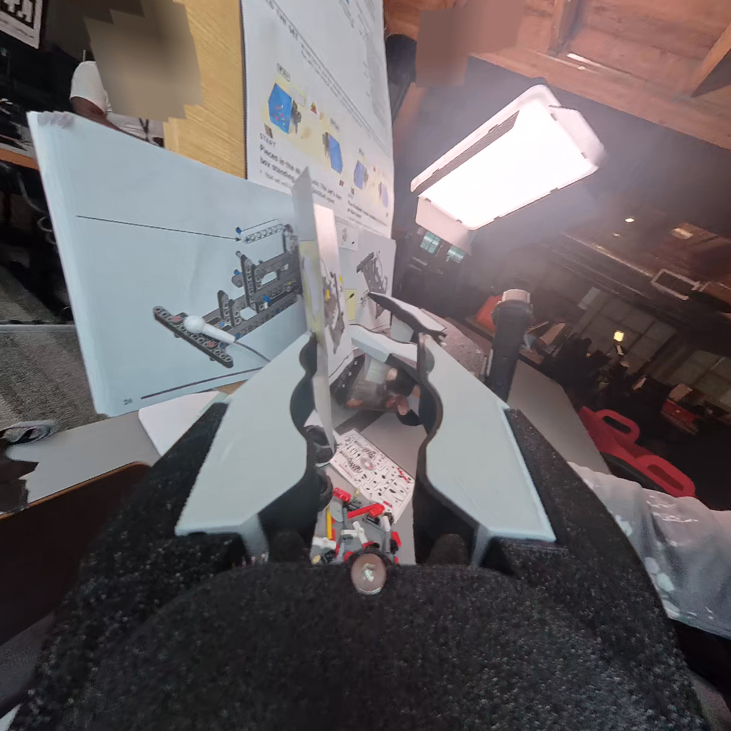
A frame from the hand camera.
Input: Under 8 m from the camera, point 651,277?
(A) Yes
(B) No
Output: A
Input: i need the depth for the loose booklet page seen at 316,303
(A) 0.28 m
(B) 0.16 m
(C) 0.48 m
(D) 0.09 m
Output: B
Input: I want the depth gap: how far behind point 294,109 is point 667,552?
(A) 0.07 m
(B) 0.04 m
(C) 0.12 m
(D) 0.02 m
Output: C
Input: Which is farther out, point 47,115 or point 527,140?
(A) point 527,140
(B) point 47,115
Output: A
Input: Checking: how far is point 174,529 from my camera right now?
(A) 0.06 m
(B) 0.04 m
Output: A
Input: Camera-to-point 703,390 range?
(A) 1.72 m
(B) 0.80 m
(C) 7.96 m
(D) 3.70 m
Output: D
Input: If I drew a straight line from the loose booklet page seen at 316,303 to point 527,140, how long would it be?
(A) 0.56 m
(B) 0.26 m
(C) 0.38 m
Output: A
